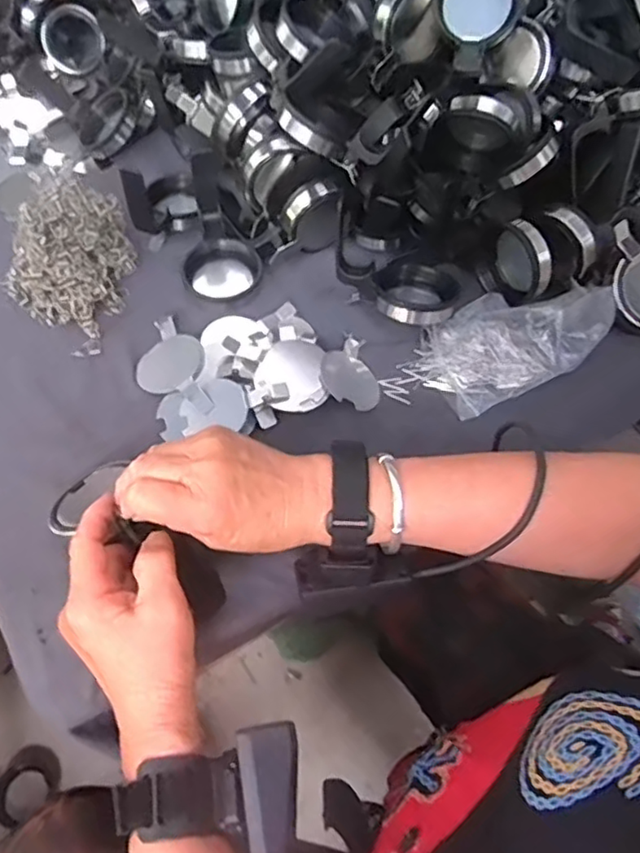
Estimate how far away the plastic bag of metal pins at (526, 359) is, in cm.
51.1
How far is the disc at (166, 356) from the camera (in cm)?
52.0
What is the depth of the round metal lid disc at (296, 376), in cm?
49.1
